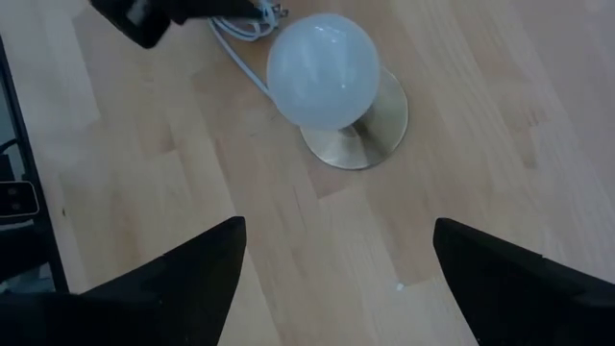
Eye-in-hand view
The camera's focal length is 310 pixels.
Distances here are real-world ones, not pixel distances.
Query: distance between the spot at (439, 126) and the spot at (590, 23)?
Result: The estimated distance from the spot at (590, 23) to the spot at (439, 126) is 0.136 meters.
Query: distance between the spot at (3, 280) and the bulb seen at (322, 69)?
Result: The estimated distance from the bulb seen at (322, 69) to the spot at (3, 280) is 0.479 meters.
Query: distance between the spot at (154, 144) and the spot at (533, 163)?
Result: The estimated distance from the spot at (533, 163) to the spot at (154, 144) is 0.372 meters.
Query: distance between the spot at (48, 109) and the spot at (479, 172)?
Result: The estimated distance from the spot at (479, 172) to the spot at (48, 109) is 0.507 meters.
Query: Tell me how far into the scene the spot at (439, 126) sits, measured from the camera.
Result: Measured from the camera, the spot at (439, 126) is 0.271 meters away.
